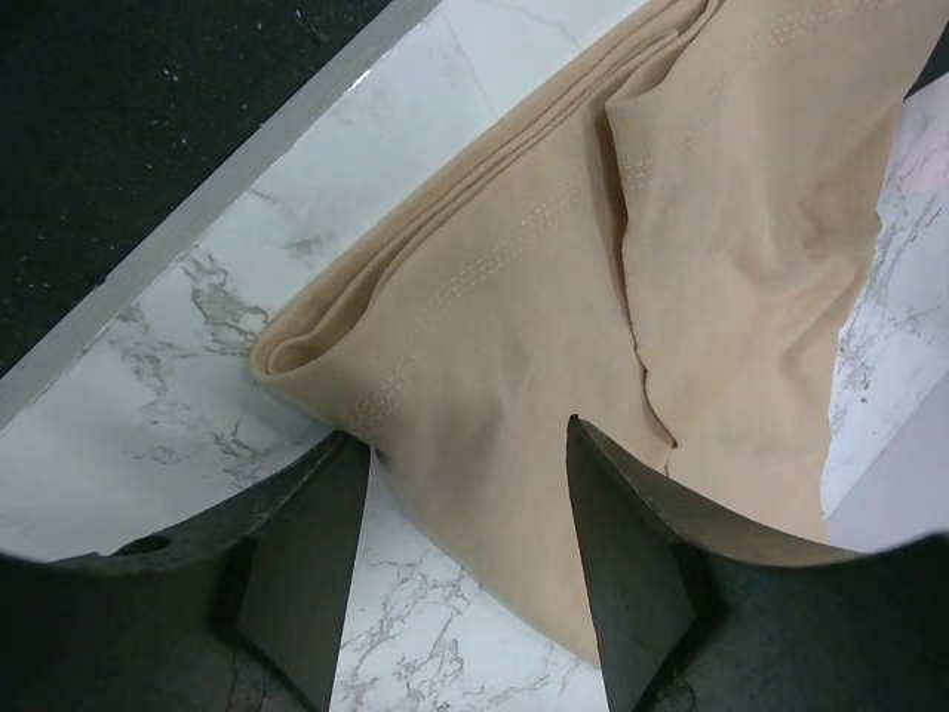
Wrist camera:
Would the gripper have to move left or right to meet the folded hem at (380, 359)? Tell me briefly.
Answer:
Compared with the jaws, the folded hem at (380, 359) is off to the left.
